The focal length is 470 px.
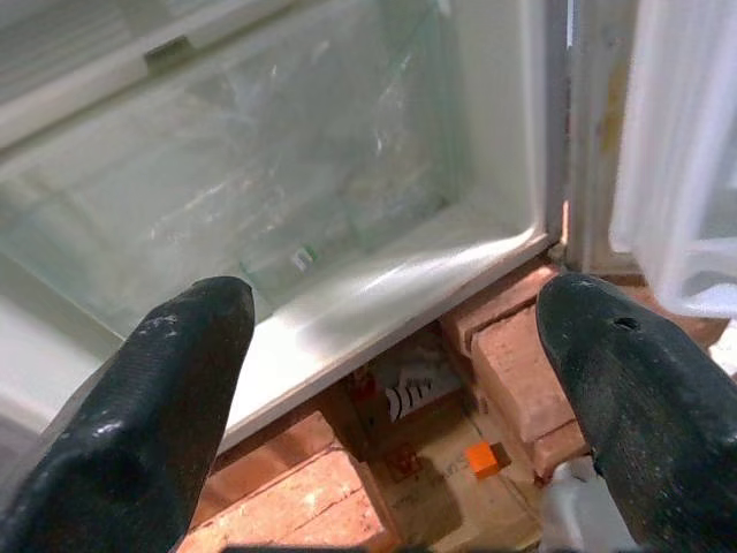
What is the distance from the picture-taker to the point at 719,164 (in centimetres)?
19.9

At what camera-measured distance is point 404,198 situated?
1.469 ft

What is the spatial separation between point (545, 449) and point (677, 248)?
0.688ft

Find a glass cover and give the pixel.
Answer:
(287, 207)

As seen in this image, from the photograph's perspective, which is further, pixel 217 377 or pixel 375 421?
pixel 375 421

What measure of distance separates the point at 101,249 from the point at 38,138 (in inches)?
3.50

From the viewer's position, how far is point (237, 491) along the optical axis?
40.7 centimetres

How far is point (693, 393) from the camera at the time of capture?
0.060 meters

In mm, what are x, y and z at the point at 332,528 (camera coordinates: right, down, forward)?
(-32, 208, 386)

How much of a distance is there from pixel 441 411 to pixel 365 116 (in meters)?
0.347

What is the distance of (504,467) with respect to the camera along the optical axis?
0.484 meters

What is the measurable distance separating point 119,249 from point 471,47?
0.297 m

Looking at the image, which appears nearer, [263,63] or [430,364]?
[263,63]

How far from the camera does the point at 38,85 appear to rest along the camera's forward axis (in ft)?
0.810

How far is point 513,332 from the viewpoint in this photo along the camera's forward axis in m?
0.402

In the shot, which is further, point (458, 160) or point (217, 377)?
point (458, 160)

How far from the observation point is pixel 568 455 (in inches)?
15.57

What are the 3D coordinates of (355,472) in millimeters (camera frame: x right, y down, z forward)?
(-14, 174, 414)
